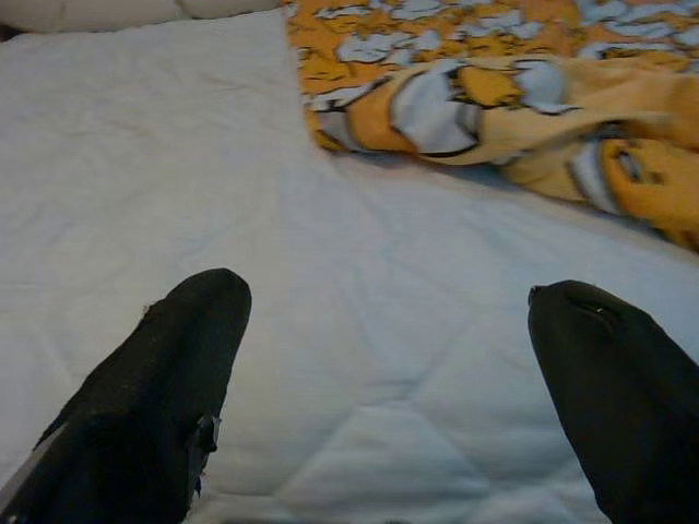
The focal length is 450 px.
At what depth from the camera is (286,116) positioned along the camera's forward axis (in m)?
0.61

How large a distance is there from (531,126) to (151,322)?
39.9 centimetres

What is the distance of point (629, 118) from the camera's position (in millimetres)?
388

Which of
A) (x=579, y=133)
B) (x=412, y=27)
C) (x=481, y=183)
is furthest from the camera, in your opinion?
(x=412, y=27)

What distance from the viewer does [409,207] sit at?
0.43 metres

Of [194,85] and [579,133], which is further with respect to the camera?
[194,85]

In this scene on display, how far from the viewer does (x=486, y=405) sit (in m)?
0.30

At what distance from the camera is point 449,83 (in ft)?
1.45

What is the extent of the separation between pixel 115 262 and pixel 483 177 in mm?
359

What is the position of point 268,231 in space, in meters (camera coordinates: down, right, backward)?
(-0.030, -0.080, -0.415)

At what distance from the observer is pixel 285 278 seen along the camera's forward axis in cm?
36.7

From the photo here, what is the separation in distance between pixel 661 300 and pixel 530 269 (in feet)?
0.31

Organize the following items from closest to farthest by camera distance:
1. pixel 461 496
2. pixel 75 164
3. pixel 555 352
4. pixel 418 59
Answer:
1. pixel 555 352
2. pixel 461 496
3. pixel 75 164
4. pixel 418 59

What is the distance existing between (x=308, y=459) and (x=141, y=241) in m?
0.26

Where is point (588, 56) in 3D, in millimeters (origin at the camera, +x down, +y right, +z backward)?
(-321, 360, -684)

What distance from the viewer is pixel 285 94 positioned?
67.1cm

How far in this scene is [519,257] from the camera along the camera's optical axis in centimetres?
36.8

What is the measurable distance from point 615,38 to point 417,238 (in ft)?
2.07

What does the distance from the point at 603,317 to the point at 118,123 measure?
705 millimetres

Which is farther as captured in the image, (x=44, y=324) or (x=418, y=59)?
(x=418, y=59)

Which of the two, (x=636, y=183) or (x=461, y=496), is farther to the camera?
(x=636, y=183)

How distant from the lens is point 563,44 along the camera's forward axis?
0.73 m

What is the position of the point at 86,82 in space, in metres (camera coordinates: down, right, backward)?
(-0.325, -0.477, -0.791)
